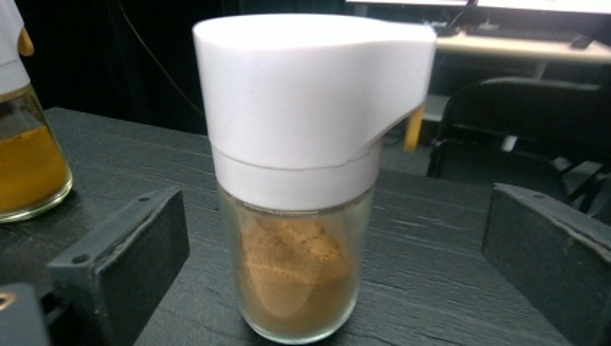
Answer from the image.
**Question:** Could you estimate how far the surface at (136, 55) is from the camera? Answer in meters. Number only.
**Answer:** 1.44

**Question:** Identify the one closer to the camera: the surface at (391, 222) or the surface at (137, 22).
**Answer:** surface at (391, 222)

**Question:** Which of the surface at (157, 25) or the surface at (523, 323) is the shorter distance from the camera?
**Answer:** surface at (523, 323)

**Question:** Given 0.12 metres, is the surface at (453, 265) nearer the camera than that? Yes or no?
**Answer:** no

